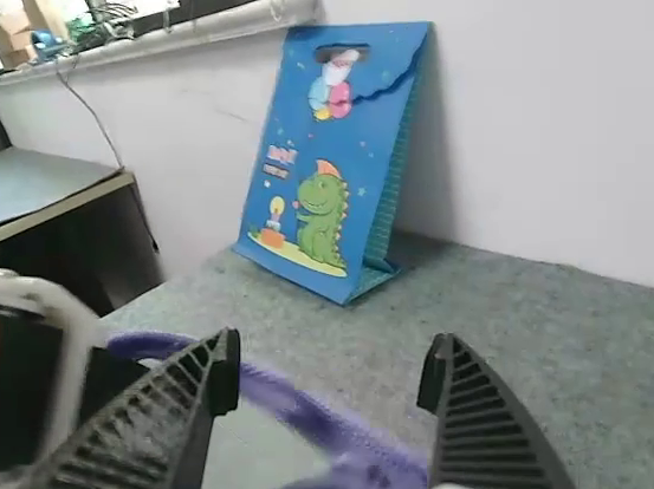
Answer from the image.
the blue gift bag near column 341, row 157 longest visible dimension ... 27 centimetres
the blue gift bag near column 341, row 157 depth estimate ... 52 centimetres
